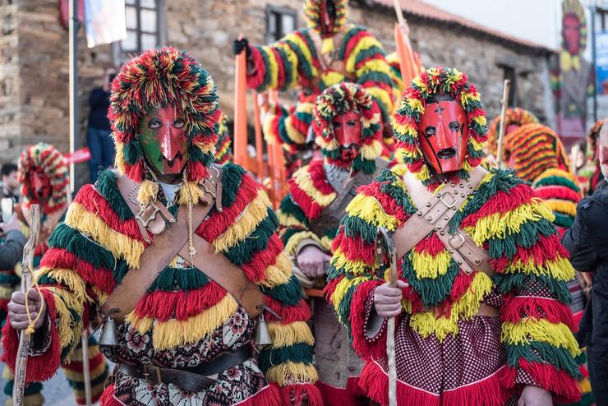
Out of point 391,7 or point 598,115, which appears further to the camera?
point 598,115

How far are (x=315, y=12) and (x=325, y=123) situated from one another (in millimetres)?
2037

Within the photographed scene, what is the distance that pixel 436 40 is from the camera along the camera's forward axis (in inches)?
752

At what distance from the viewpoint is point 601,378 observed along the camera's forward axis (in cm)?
350

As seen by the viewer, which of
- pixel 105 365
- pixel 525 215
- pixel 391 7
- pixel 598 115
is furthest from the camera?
pixel 598 115

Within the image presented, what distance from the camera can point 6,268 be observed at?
4.77m

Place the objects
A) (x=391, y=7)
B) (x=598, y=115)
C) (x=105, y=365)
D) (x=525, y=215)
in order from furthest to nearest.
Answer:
1. (x=598, y=115)
2. (x=391, y=7)
3. (x=105, y=365)
4. (x=525, y=215)

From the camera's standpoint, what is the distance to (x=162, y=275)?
9.47ft

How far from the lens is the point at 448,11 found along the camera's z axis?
23.8 meters

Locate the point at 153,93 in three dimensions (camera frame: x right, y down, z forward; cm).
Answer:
(-60, -44, 293)

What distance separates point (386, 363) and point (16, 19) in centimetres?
1017

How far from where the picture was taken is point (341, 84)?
476 centimetres

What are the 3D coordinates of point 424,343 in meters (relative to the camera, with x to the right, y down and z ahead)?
(0.48, 0.56, 2.94)

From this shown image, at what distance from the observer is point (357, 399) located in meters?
4.03

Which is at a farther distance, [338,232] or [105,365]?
[105,365]

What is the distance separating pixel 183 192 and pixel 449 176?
111 centimetres

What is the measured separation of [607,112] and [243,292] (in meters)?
19.5

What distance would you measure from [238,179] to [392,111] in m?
3.28

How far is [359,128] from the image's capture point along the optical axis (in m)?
4.60

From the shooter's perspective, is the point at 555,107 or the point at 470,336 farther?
the point at 555,107

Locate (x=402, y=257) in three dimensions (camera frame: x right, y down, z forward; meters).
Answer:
(0.40, 0.22, 3.01)

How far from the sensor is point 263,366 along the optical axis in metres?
3.12

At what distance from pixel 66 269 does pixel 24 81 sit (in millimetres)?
9483
